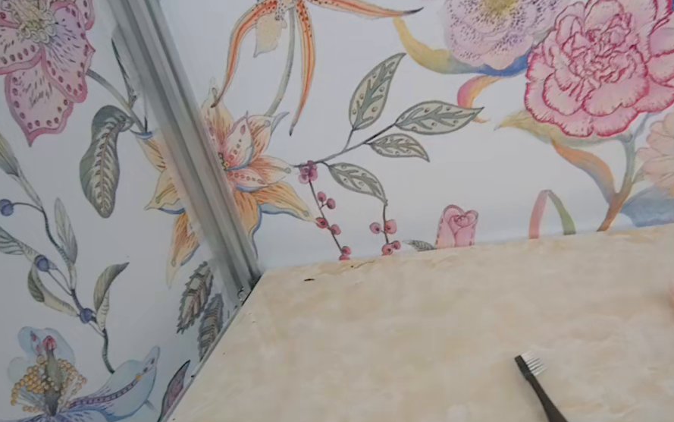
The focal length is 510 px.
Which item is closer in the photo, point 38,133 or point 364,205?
point 38,133

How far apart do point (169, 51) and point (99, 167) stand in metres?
0.140

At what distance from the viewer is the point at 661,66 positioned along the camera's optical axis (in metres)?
0.453

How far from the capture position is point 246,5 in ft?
1.773

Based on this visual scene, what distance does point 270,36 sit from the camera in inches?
21.47

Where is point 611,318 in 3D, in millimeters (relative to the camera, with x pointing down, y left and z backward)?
(81, -221, -383)

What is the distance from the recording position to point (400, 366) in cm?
40.7

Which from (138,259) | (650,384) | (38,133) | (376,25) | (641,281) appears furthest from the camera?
(138,259)

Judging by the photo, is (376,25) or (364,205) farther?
(364,205)

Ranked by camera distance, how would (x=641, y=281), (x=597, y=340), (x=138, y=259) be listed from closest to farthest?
1. (x=597, y=340)
2. (x=641, y=281)
3. (x=138, y=259)

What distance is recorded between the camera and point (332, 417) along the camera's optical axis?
0.381 metres

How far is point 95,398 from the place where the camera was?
46.8cm

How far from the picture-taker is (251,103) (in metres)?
0.581

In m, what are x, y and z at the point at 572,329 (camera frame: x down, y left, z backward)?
(0.089, -0.190, -0.385)

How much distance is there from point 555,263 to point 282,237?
12.73 inches

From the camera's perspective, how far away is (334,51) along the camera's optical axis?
531 millimetres

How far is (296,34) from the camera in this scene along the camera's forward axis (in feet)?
1.759

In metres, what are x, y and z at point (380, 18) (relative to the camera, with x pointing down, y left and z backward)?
(-0.170, -0.045, -0.506)

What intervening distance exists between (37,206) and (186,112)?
0.616 feet

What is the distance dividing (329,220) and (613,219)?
316 millimetres

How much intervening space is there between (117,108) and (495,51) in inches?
14.77

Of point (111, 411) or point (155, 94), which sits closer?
point (111, 411)

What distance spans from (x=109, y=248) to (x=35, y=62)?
0.522 ft
